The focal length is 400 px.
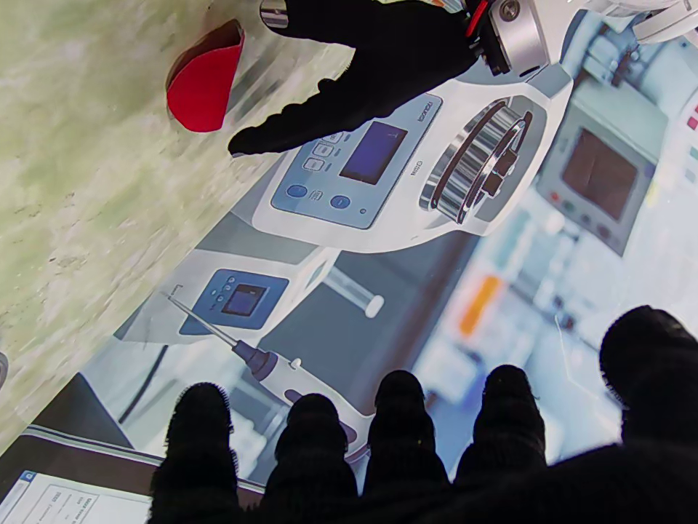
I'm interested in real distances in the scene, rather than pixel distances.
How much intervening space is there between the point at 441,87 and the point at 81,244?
678mm

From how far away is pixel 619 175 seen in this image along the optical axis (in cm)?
80.5

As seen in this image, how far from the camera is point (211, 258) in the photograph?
0.60m

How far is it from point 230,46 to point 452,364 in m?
0.52

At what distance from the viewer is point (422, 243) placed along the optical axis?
0.66 meters

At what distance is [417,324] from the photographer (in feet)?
2.04

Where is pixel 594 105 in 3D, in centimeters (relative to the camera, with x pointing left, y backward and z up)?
(-56.3, -85.3, 36.0)

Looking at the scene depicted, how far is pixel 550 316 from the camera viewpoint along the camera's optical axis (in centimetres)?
66.8

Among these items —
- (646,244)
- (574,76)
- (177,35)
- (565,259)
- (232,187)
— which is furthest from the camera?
(574,76)

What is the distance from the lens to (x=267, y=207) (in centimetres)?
63.3

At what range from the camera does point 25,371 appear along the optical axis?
360 millimetres

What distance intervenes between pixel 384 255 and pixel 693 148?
0.86 m

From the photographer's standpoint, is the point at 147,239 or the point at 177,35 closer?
the point at 177,35

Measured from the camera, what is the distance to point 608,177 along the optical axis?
0.80 m

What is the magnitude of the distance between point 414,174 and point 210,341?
0.42 m

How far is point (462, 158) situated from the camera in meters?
0.72

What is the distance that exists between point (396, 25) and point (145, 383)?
52.3cm

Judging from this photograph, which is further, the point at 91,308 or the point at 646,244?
the point at 646,244

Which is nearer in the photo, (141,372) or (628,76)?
(141,372)

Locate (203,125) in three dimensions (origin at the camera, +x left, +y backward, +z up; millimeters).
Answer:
(106, -309, 101)

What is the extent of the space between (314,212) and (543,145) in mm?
500

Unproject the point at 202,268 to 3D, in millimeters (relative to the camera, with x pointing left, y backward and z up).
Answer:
(207, -595, -9)

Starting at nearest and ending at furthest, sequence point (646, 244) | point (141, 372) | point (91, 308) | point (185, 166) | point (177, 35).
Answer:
point (177, 35) → point (185, 166) → point (91, 308) → point (141, 372) → point (646, 244)
